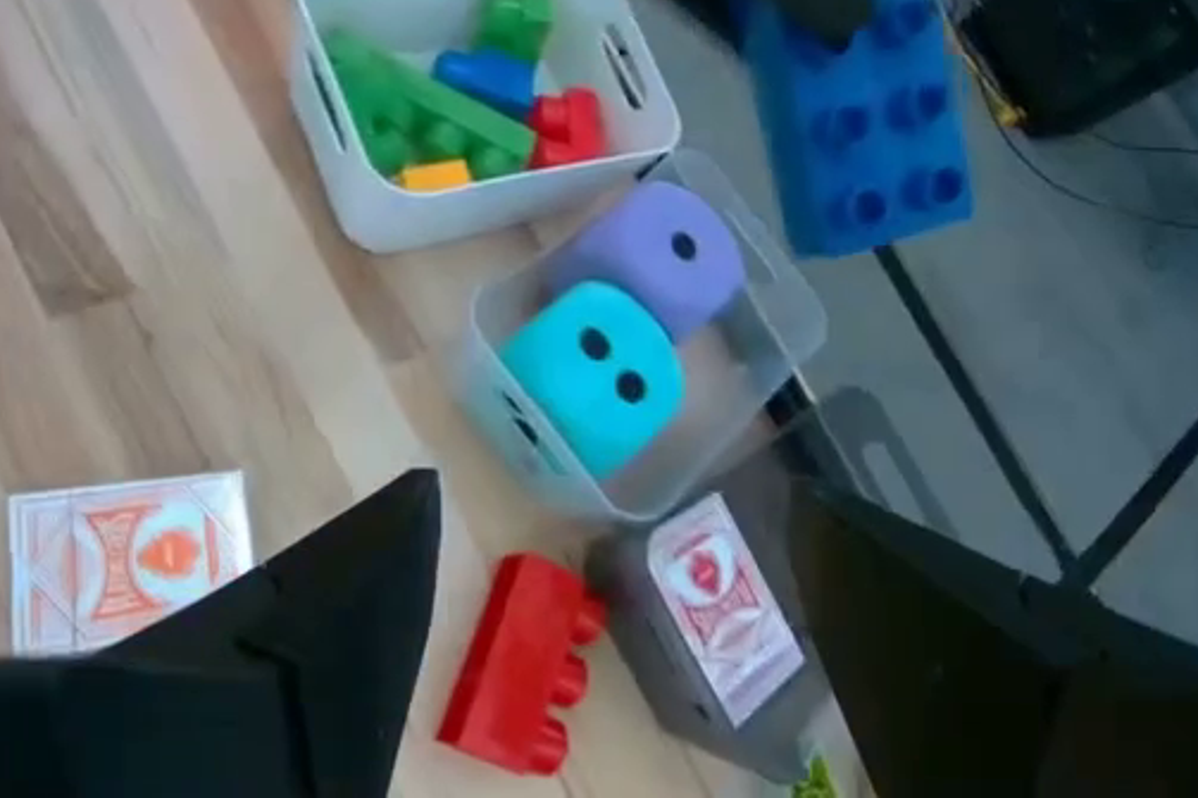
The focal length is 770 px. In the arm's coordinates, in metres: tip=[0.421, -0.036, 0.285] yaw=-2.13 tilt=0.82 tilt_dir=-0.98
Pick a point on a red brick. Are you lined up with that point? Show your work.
Red brick: pixel (522, 653)
Spot straight below the gripper: (309, 619)
Offset right in the image ≈ 0.098 m
Offset up in the image ≈ -0.014 m
Image right, in the arm's axes = (cos(yaw), sin(yaw)) = (cos(-2.13), sin(-2.13)) = (-0.531, -0.848)
Image up, in the arm's axes = (-sin(yaw), cos(yaw)) = (0.848, -0.531)
Move = offset right · image right + offset up · image up = 0.098 · (-0.531, -0.848) + (-0.014) · (0.848, -0.531) = (-0.064, -0.076) m
Target = tip + move = (0.421, -0.036) + (-0.064, -0.076) = (0.357, -0.112) m
Distance to move = √((-0.064)² + (-0.076)²) = 0.099 m
Lined up (within 0.02 m)? 0.099 ≥ 0.02, so no
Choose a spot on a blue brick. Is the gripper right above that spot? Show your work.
Blue brick: pixel (865, 96)
Spot straight below the gripper: (309, 619)
Offset right in the image ≈ 0.051 m
Offset up in the image ≈ 0.080 m
Image right, in the arm's axes = (cos(yaw), sin(yaw)) = (cos(-2.13), sin(-2.13)) = (-0.531, -0.848)
Image up, in the arm's axes = (-sin(yaw), cos(yaw)) = (0.848, -0.531)
Move = offset right · image right + offset up · image up = 0.051 · (-0.531, -0.848) + 0.080 · (0.848, -0.531) = (0.041, -0.086) m
Target = tip + move = (0.421, -0.036) + (0.041, -0.086) = (0.462, -0.122) m
Distance to move = √(0.041² + (-0.086)²) = 0.095 m
Lined up (within 0.02 m)? 0.095 ≥ 0.02, so no
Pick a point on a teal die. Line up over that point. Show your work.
Teal die: pixel (591, 370)
Spot straight below the gripper: (309, 619)
Offset right in the image ≈ 0.108 m
Offset up in the image ≈ 0.112 m
Image right, in the arm's axes = (cos(yaw), sin(yaw)) = (cos(-2.13), sin(-2.13)) = (-0.531, -0.848)
Image up, in the arm's axes = (-sin(yaw), cos(yaw)) = (0.848, -0.531)
Move = offset right · image right + offset up · image up = 0.108 · (-0.531, -0.848) + 0.112 · (0.848, -0.531) = (0.038, -0.151) m
Target = tip + move = (0.421, -0.036) + (0.038, -0.151) = (0.459, -0.187) m
Distance to move = √(0.038² + (-0.151)²) = 0.156 m
Lined up already (within 0.02 m)? 0.156 ≥ 0.02, so no
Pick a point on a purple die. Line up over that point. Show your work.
Purple die: pixel (675, 251)
Spot straight below the gripper: (309, 619)
Offset right in the image ≈ 0.165 m
Offset up in the image ≈ 0.195 m
Image right, in the arm's axes = (cos(yaw), sin(yaw)) = (cos(-2.13), sin(-2.13)) = (-0.531, -0.848)
Image up, in the arm's axes = (-sin(yaw), cos(yaw)) = (0.848, -0.531)
Move = offset right · image right + offset up · image up = 0.165 · (-0.531, -0.848) + 0.195 · (0.848, -0.531) = (0.078, -0.243) m
Target = tip + move = (0.421, -0.036) + (0.078, -0.243) = (0.499, -0.279) m
Distance to move = √(0.078² + (-0.243)²) = 0.255 m
Lined up already (within 0.02 m)? 0.255 ≥ 0.02, so no
